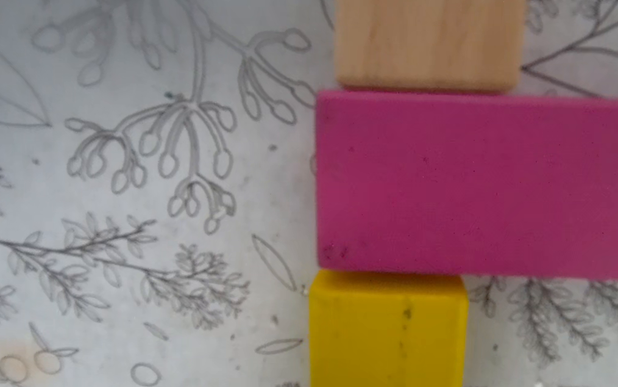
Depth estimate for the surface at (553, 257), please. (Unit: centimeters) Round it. roughly 6 centimeters
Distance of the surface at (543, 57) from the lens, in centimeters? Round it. roughly 7 centimeters
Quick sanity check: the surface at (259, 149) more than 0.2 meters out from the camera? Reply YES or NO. NO
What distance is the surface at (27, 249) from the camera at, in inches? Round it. roughly 4 inches
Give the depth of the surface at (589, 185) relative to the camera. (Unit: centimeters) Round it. roughly 6 centimeters
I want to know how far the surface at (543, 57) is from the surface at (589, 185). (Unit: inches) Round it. roughly 1 inch
